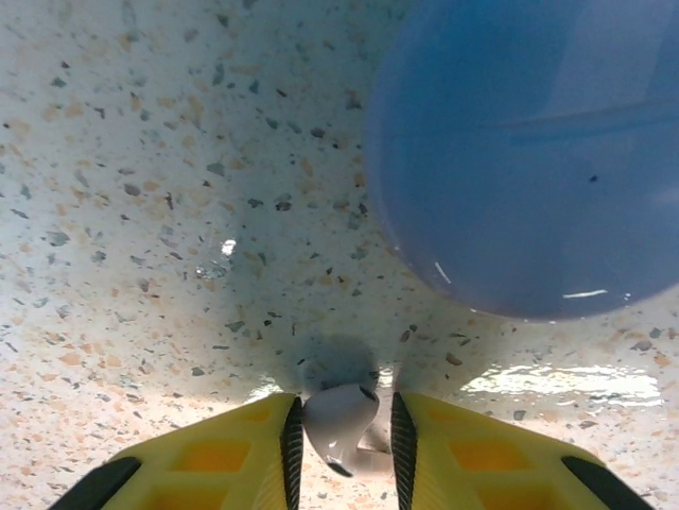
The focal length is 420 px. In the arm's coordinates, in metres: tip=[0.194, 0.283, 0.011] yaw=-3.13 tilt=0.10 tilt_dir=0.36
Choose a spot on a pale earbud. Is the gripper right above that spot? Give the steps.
Pale earbud: at (337, 414)
Going straight down, the gripper lands at: (347, 413)
Offset right in the picture ≈ -0.001 m
Offset up in the picture ≈ 0.007 m
Picture right, in the arm's axes = (cos(yaw), sin(yaw)) = (cos(-3.13), sin(-3.13)) = (-1.000, -0.012)
Picture up, in the arm's axes = (-sin(yaw), cos(yaw)) = (0.012, -1.000)
Move = offset right * picture right + offset up * picture up = -0.001 * (-1.000, -0.012) + 0.007 * (0.012, -1.000) = (0.001, -0.007) m
Goal = tip + move = (0.194, 0.283) + (0.001, -0.007) = (0.195, 0.276) m
Length of the move = sqrt(0.001^2 + (-0.007)^2) = 0.007 m
Lined up (within 0.02 m)? 0.007 < 0.02, so yes
